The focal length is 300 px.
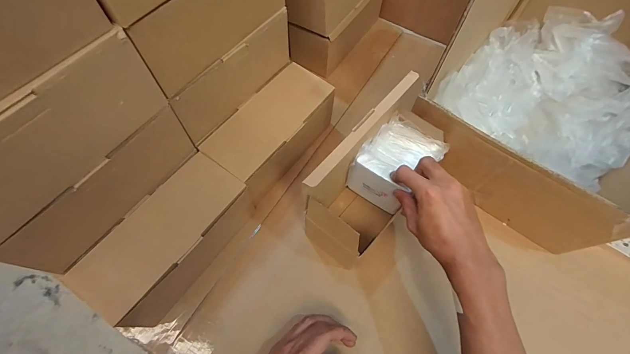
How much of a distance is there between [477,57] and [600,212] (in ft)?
0.92

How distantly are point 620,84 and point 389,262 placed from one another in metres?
0.45

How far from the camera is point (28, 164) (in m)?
0.26

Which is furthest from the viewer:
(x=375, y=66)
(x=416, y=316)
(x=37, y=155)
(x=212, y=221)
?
(x=375, y=66)

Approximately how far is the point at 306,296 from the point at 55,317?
49.31 inches

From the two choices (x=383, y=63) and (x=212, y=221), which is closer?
(x=212, y=221)

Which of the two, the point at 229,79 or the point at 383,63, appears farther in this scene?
the point at 383,63

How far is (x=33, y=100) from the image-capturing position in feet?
0.73

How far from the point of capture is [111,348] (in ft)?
3.62

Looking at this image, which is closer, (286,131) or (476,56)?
(286,131)

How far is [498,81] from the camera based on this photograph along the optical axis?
454mm

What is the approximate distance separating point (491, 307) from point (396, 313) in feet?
0.52

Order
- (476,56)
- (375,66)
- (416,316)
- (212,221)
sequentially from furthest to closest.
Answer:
(375,66) → (476,56) → (416,316) → (212,221)

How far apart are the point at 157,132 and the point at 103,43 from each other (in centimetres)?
11.2

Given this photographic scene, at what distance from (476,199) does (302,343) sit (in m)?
0.35

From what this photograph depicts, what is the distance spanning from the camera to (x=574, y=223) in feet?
1.29

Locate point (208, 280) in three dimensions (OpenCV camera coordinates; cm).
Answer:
(-15.6, 15.3, 44.2)

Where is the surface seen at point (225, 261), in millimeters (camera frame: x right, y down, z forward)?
(-136, 127, 454)

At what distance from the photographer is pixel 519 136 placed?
50.3 centimetres

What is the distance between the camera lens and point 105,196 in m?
0.33

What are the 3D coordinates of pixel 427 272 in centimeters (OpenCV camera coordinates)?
(16.6, 14.1, 44.5)

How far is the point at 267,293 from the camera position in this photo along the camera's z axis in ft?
1.43

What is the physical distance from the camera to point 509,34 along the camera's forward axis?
1.605ft
